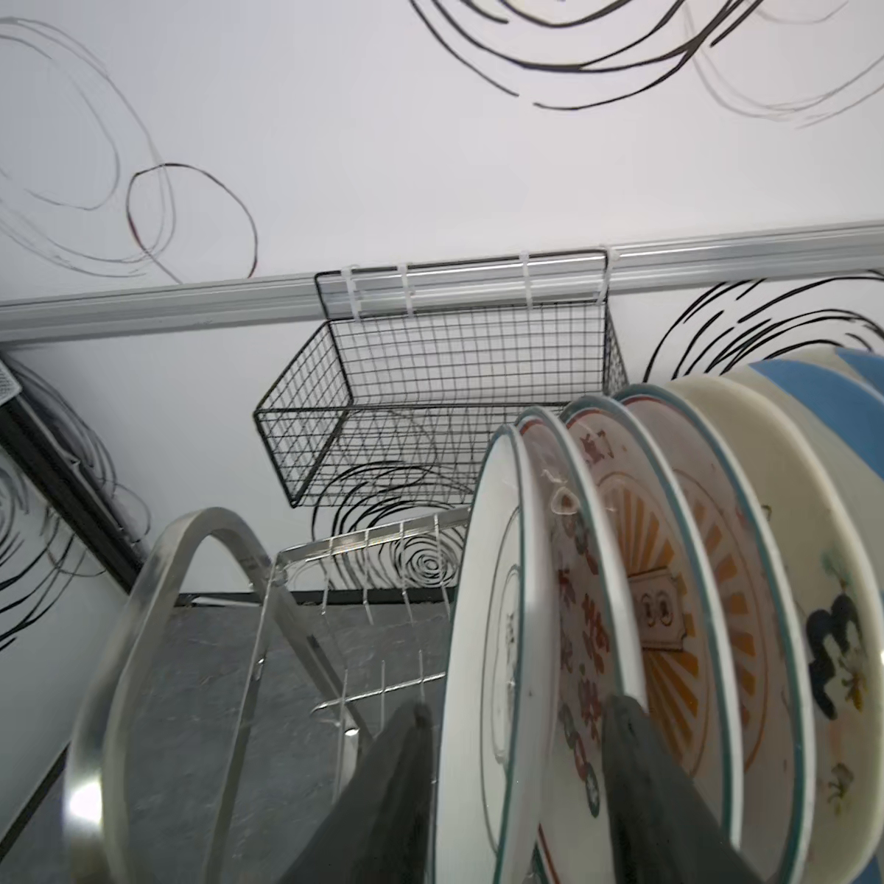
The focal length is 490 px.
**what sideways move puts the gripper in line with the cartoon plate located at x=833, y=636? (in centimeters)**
Right: 9.8 cm.

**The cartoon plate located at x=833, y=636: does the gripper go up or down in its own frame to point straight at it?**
Down.

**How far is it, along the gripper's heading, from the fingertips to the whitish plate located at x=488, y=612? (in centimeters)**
12.2 cm.

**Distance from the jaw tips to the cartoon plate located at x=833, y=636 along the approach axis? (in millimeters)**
46 mm.

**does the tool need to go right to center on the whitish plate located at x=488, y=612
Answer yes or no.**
No.

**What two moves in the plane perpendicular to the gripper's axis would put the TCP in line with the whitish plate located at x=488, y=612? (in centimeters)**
Left: 1.0 cm and down: 9.5 cm.

